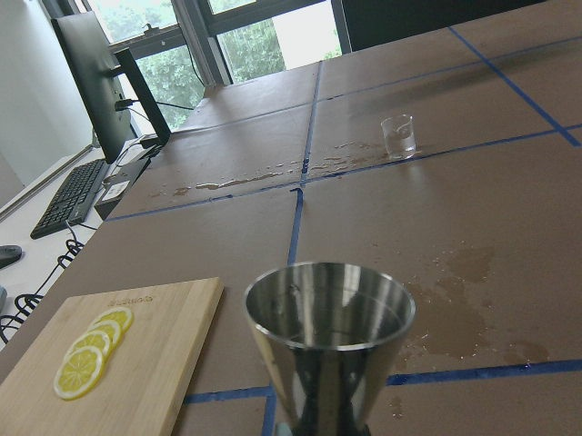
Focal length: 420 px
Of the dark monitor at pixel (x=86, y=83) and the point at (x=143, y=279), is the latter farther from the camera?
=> no
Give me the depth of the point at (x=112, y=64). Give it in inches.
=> 46.3 inches
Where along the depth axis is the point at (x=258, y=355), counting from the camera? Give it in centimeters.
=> 43.7 centimeters
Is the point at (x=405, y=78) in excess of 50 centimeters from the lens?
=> yes
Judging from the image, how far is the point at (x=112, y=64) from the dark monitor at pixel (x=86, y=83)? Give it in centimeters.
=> 29.3 centimeters
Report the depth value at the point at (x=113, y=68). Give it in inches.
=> 45.5 inches
